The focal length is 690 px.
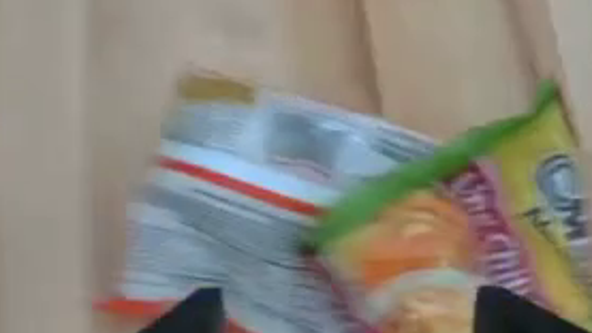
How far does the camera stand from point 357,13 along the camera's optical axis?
1.147 ft

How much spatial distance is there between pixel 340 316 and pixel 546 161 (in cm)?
9.9

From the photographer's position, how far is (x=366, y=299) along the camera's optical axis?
25.8 cm

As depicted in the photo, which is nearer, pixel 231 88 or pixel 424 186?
pixel 424 186

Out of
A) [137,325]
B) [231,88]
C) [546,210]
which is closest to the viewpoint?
[546,210]

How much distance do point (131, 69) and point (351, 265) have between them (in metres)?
0.15

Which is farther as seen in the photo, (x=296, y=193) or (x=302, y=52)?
(x=302, y=52)

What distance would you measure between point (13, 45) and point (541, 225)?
0.839 feet

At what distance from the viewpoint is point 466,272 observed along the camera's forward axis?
0.827 feet

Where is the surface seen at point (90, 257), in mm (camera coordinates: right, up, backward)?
(-91, -40, -304)

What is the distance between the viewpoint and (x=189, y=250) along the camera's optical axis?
0.28m

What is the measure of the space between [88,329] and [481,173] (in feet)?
0.58

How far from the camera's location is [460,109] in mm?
333

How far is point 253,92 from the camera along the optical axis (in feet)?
1.09

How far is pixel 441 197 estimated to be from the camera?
259mm

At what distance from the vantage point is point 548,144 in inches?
10.30

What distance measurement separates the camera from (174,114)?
0.33 metres

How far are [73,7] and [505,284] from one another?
9.55 inches

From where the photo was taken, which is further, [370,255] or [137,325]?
[137,325]

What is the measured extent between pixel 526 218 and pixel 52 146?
211mm

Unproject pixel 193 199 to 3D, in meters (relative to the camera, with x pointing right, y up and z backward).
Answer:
(-0.040, -0.013, -0.270)

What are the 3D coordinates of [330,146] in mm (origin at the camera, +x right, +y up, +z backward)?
(15, 8, -295)

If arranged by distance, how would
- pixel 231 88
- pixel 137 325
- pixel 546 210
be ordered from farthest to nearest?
1. pixel 231 88
2. pixel 137 325
3. pixel 546 210
